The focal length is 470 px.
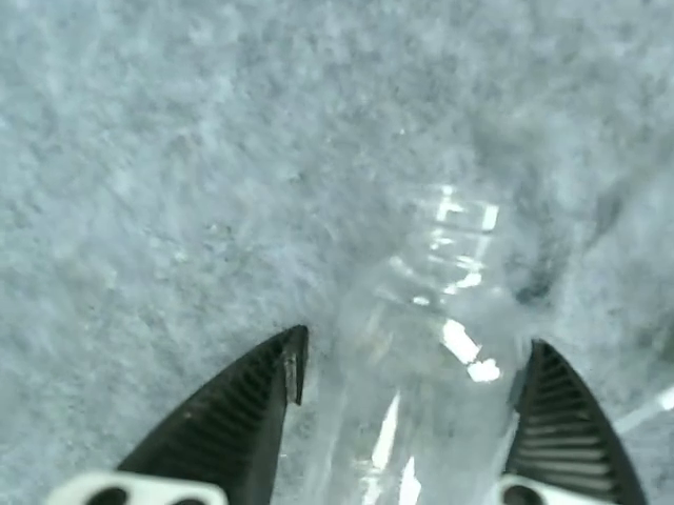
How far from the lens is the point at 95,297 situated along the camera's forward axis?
0.384 feet

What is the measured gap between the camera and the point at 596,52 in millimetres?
101

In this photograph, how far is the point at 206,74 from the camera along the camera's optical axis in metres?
0.100

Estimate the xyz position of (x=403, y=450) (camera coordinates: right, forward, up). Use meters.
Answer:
(0.016, 0.135, -0.056)

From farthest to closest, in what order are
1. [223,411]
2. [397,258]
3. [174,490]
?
[397,258] > [223,411] > [174,490]

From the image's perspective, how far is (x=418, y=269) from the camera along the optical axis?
11.8 centimetres

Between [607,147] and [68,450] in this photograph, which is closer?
[607,147]

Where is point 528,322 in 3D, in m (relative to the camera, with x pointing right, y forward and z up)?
(0.046, 0.123, -0.018)

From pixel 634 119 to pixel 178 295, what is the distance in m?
0.114

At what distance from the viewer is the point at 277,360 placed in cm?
10.6

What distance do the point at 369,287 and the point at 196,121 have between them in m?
0.056

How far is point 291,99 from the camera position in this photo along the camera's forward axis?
103mm

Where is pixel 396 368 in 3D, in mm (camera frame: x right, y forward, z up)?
(13, 127, -31)

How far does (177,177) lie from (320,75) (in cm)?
3.9

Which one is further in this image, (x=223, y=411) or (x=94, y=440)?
(x=94, y=440)

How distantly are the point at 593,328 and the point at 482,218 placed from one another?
4.4 centimetres

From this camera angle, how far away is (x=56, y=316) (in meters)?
0.118

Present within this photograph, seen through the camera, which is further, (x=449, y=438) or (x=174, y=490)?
(x=449, y=438)

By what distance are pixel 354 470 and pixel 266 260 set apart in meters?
0.068

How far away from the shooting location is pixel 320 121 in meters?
0.105

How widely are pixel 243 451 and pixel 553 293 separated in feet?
0.272

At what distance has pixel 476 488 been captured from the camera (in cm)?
14.1

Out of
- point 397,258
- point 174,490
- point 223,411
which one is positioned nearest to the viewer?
point 174,490
